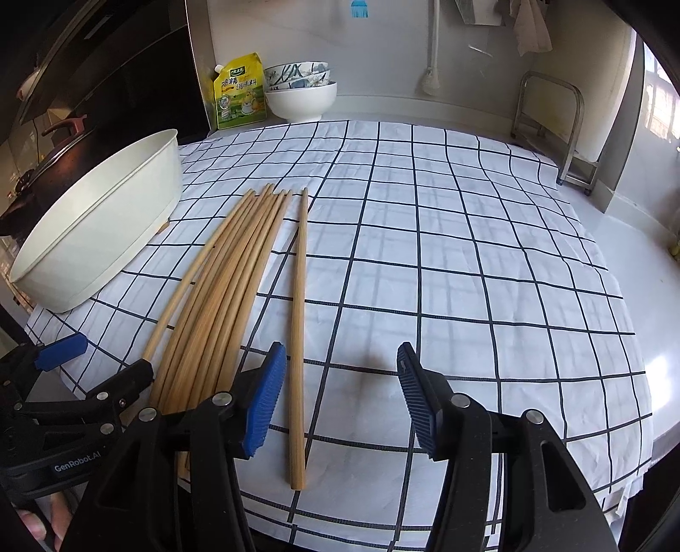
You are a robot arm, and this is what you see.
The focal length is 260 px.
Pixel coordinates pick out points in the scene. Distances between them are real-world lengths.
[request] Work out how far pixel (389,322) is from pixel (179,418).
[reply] 4.6 inches
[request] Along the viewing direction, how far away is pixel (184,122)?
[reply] 16.9 inches
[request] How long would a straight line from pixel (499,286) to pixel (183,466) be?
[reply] 8.7 inches
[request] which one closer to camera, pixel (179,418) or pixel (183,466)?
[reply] pixel (179,418)
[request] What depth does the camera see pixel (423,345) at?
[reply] 5.4 inches
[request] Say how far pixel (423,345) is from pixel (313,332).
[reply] 2.4 inches
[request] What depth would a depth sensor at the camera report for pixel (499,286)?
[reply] 6.2 inches
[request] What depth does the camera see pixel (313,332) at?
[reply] 5.7 inches
